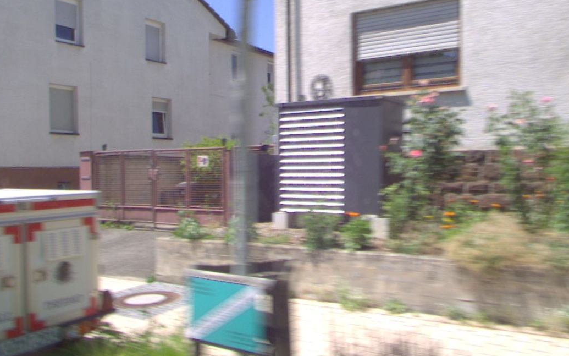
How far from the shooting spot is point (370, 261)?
546 cm

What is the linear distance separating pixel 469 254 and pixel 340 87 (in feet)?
15.1

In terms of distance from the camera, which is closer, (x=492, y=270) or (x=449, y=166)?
(x=492, y=270)

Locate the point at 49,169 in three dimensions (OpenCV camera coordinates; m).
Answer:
(-7.12, -0.25, 16.84)

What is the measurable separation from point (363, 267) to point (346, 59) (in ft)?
13.8

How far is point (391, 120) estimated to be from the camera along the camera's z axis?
6651 mm

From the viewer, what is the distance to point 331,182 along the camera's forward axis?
658 cm

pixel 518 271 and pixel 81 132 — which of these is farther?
pixel 81 132

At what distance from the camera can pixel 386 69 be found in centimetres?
855

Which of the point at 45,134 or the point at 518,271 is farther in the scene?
the point at 45,134

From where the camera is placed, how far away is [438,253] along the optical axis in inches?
209

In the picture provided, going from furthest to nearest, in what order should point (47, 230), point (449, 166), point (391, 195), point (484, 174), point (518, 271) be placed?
point (484, 174) > point (391, 195) > point (449, 166) > point (518, 271) > point (47, 230)

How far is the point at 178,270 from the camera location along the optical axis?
697 cm

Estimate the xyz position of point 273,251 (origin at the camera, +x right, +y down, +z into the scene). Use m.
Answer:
(-0.11, 0.81, 6.14)

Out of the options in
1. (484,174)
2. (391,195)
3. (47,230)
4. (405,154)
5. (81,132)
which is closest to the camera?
(47,230)

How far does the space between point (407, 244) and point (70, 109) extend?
1478cm

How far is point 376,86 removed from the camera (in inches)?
337

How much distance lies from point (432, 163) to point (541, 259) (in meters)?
1.53

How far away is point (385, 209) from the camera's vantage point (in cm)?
648

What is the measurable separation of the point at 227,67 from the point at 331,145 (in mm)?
18599

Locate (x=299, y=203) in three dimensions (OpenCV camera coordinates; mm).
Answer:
(177, 261, 5821)

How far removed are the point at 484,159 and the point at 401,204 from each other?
104 inches

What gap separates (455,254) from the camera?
195 inches
